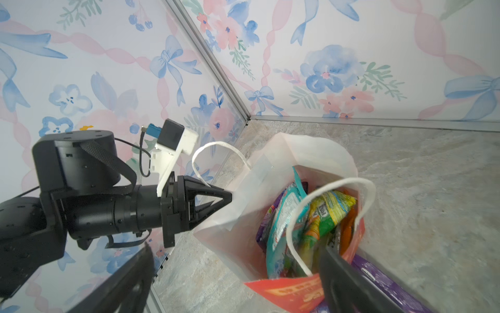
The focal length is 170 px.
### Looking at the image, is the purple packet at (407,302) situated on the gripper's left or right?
right

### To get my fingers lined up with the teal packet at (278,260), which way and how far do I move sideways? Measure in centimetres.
right 6.2

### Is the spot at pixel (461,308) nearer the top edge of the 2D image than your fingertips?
no

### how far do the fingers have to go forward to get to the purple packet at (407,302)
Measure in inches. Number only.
3.5

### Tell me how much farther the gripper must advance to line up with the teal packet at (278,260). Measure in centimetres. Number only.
9.8

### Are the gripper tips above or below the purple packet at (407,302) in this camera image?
above

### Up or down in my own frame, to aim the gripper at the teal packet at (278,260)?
down

